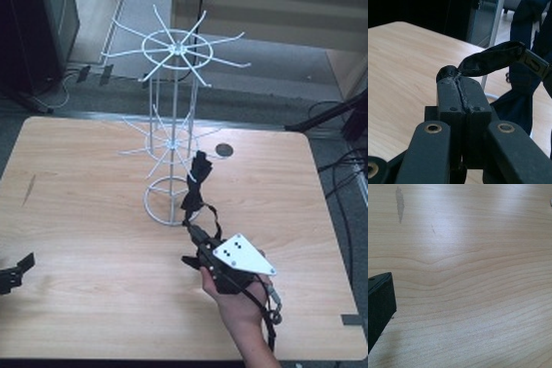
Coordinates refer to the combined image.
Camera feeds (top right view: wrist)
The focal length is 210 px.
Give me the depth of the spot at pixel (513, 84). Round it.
8 inches
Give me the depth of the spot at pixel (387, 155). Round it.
9 inches
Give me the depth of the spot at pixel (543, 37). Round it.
7 inches
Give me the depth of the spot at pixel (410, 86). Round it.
14 inches
